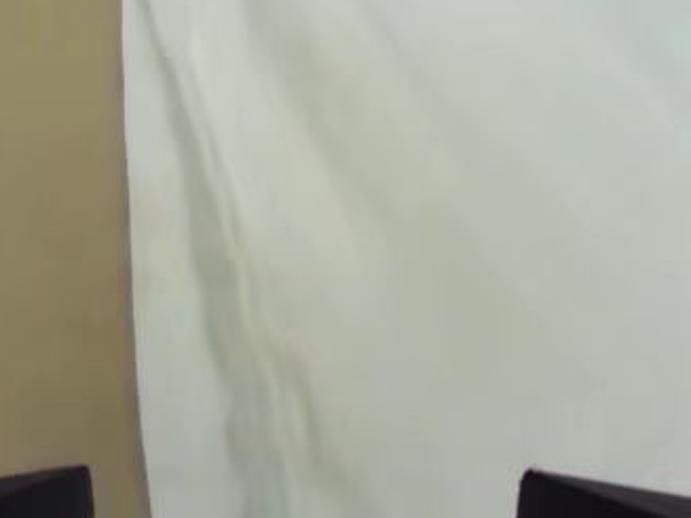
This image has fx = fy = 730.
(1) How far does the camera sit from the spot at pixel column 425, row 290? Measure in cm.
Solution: Close to 26.2 centimeters.
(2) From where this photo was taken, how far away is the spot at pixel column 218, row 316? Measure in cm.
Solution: It's 23.8 centimeters away.
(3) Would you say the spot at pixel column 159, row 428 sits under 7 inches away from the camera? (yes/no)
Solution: no
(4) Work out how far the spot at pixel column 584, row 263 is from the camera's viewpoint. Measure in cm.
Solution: It's about 28.6 centimeters away.
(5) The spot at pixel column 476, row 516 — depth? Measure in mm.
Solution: It's 245 millimeters away.
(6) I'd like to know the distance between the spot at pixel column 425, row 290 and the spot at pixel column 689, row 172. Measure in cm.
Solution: It comes to 15.6 centimeters.
